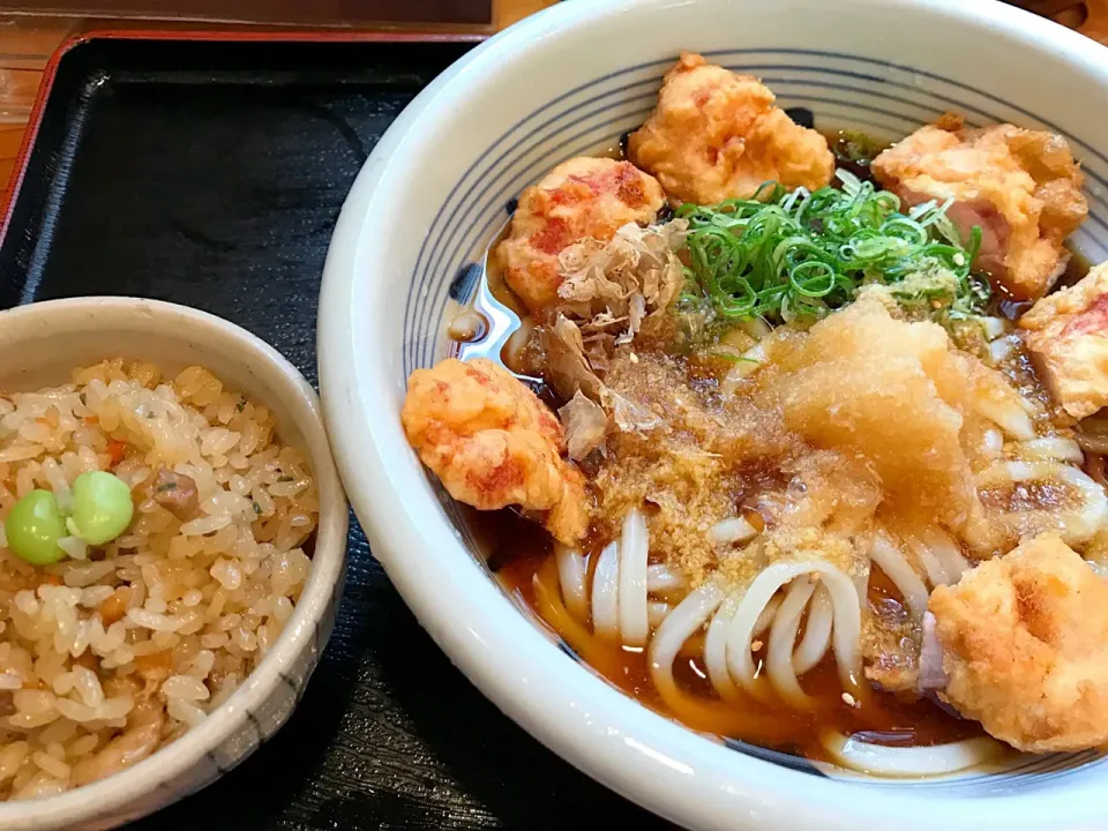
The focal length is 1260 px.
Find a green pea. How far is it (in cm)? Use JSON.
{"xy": [99, 507], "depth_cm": 25.4}
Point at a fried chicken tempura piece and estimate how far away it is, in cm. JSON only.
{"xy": [995, 195], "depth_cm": 32.3}
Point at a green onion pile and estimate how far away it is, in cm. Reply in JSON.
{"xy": [829, 253], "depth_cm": 31.2}
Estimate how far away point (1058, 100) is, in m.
0.329
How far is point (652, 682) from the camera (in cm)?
27.7
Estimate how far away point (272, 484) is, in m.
0.273
